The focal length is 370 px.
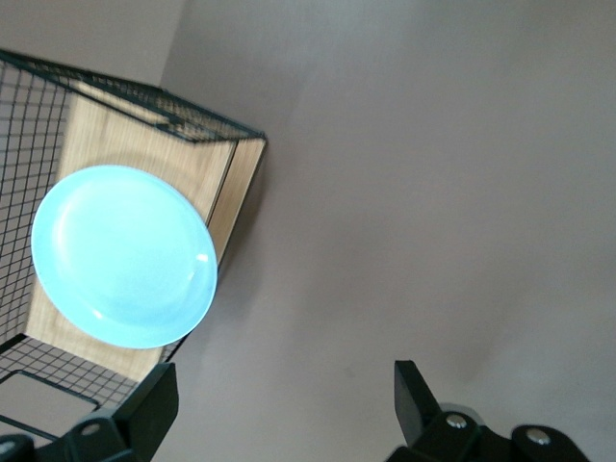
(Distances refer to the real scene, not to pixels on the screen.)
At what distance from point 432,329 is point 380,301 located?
0.088 metres

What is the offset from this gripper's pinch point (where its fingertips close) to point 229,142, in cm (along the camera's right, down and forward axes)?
(-6.2, -14.0, 17.0)

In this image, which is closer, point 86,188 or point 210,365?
point 86,188

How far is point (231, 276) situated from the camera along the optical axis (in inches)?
21.43

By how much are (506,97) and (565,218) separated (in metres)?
0.176

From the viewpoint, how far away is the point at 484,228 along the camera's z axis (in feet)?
1.621

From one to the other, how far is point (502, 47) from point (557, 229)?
9.50 inches

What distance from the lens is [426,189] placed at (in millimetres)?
486

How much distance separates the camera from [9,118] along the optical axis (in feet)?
1.645

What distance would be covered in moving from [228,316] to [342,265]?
190 mm

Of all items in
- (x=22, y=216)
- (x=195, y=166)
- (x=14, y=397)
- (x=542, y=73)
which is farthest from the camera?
(x=14, y=397)

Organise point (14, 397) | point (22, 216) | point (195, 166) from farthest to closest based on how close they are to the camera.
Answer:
point (14, 397) → point (22, 216) → point (195, 166)

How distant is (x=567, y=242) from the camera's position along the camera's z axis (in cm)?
48.9

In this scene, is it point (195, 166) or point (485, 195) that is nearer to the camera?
point (195, 166)

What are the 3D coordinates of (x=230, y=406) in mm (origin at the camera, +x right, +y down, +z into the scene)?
(-132, 287, 610)

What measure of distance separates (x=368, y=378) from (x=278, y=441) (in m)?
0.196

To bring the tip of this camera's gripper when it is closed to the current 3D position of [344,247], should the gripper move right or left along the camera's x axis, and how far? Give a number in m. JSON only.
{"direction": "right", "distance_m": 0.057}

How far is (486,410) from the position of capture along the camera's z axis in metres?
0.570

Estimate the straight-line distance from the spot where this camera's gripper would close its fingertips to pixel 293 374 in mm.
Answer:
449

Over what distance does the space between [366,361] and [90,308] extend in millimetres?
380

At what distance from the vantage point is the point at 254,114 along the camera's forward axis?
47.8 cm

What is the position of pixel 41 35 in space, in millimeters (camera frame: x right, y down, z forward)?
(-344, -253, 473)

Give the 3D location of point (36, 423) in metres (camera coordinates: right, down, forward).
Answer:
(-0.486, 0.339, 0.655)

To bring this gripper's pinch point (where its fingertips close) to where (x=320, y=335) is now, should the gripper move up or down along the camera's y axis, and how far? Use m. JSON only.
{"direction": "down", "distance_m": 0.095}

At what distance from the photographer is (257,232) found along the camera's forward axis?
1.712 ft

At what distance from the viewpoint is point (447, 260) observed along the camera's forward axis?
1.672 feet

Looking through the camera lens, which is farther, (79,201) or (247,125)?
(247,125)
